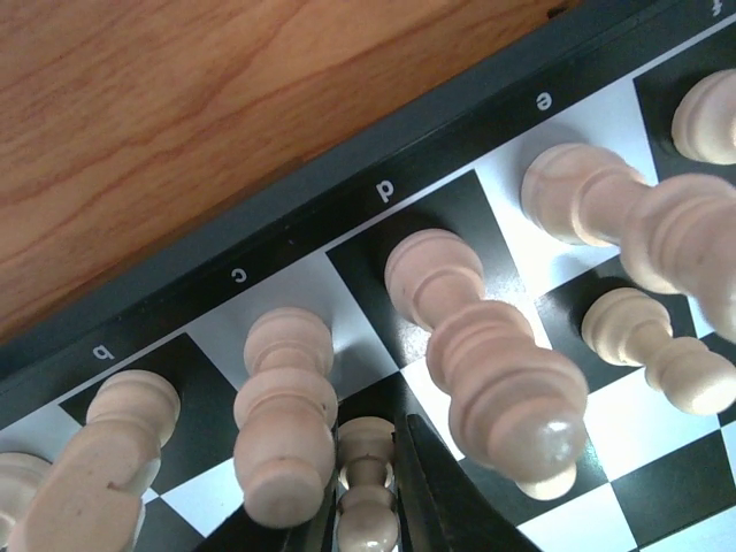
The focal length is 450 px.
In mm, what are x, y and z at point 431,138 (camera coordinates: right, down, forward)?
(12, -25, 79)

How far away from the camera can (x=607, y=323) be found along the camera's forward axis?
9.2 cm

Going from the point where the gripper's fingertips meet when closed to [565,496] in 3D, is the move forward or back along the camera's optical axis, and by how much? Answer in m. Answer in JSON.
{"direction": "forward", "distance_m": 0.024}

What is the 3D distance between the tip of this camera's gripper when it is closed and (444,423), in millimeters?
20

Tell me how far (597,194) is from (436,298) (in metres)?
0.029

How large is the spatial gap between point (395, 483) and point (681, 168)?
0.085m

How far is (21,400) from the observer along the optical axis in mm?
89

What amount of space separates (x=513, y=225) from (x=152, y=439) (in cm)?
7.7

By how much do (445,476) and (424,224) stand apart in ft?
0.144

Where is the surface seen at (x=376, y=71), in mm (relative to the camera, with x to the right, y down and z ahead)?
(3, -41, 89)

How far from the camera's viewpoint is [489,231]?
0.286ft

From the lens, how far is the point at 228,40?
8.4cm

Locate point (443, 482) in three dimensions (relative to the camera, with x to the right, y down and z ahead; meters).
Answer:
(0.011, 0.029, 0.063)

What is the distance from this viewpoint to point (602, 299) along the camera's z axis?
0.095 meters

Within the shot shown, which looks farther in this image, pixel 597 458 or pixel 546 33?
pixel 597 458

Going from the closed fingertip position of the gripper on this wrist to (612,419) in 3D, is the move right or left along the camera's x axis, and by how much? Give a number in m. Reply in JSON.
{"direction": "right", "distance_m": 0.061}

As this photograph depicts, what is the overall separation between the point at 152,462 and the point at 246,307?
31 millimetres

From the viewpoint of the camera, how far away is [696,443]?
0.117 meters

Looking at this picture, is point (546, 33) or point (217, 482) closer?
point (546, 33)

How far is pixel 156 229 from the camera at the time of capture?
9.6cm

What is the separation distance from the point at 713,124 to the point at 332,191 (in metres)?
0.066

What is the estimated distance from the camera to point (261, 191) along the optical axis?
0.080 meters

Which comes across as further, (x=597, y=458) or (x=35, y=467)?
(x=597, y=458)

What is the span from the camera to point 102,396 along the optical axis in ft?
0.276

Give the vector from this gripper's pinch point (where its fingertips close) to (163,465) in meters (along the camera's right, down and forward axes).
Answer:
(-0.046, 0.008, 0.005)
